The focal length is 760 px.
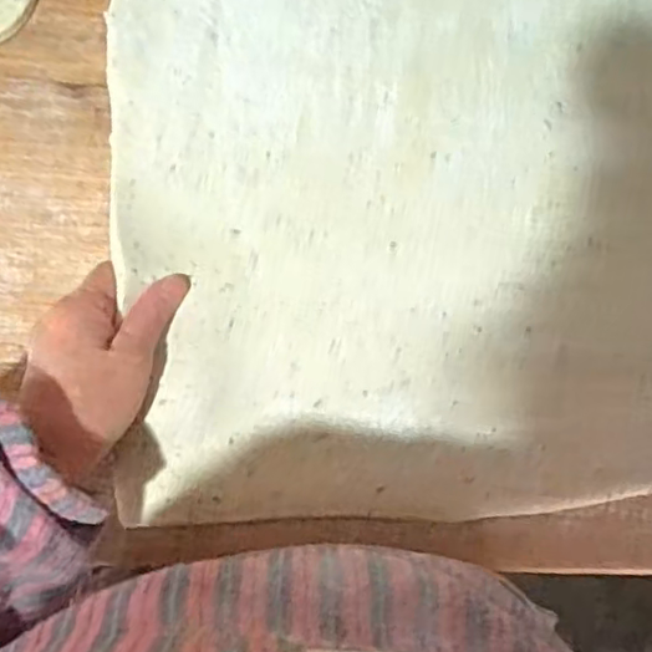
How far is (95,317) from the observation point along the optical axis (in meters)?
0.384

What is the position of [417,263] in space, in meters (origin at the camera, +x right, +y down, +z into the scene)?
(0.052, -0.037, 0.429)

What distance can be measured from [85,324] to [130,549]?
5.36 inches

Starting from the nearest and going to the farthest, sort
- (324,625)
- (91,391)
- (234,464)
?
(324,625), (91,391), (234,464)

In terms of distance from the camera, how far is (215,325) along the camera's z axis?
16.60 inches

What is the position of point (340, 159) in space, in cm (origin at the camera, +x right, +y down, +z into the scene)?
(0.8, -9.6, 42.8)

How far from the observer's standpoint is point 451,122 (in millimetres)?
426

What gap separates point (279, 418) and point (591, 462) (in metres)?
0.177

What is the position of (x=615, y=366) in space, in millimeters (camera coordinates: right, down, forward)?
(166, 23, 430)

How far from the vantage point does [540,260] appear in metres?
0.428

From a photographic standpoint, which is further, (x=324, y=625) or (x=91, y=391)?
(x=91, y=391)

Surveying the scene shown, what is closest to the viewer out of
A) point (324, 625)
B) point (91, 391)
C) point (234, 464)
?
point (324, 625)

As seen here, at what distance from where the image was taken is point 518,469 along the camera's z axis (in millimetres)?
423

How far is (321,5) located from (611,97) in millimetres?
178

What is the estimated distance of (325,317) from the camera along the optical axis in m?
0.429

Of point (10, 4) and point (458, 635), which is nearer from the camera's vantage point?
point (458, 635)

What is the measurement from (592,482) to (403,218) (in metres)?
0.183

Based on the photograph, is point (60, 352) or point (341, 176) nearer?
point (60, 352)

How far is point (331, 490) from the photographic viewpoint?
0.423 metres

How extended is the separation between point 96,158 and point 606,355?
315 mm

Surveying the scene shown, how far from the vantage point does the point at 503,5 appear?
0.427 metres

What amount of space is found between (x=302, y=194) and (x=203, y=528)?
193 mm

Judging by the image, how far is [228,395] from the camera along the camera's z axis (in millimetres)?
422
